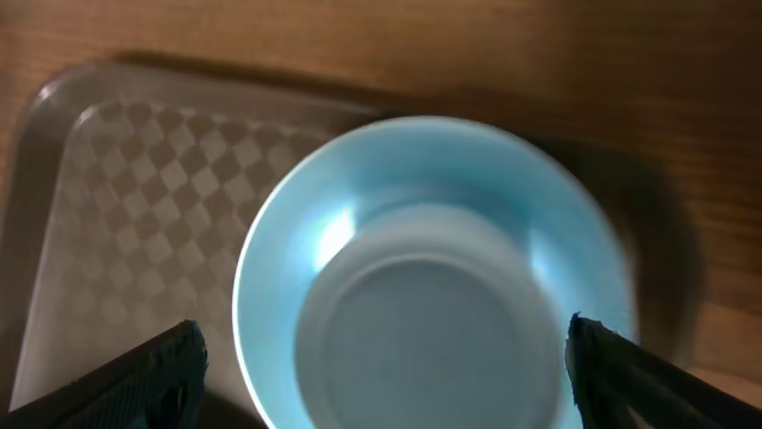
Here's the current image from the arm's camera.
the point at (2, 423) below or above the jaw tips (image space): below
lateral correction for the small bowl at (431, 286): right
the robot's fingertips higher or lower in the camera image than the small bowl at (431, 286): lower
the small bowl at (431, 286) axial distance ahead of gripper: 5.7 cm
